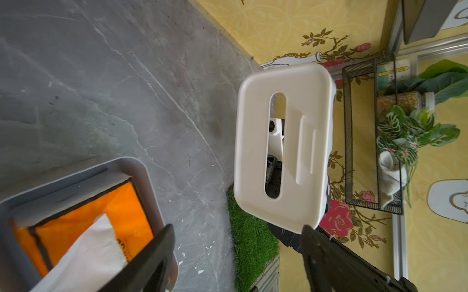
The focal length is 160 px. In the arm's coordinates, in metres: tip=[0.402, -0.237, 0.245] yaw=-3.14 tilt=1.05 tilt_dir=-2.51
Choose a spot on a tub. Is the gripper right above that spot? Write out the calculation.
Tub: at (141, 172)
Going straight down, the gripper lands at: (124, 196)
Error right in the image ≈ 0.019 m
Error up in the image ≈ 0.023 m
Image right, in the arm's axes = (cos(yaw), sin(yaw)) = (cos(-3.14), sin(-3.14)) = (-1.000, -0.002)
Image up, in the arm's axes = (-sin(yaw), cos(yaw)) = (0.002, -1.000)
Move = error right × image right + error up × image up = 0.019 × (-1.000, -0.002) + 0.023 × (0.002, -1.000) = (-0.019, -0.023) m
New position = tip + move = (0.402, -0.237) + (-0.019, -0.023) = (0.383, -0.260) m
Distance to move = √((-0.019)² + (-0.023)²) = 0.030 m
Lined up (within 0.02 m)? 0.030 ≥ 0.02, so no
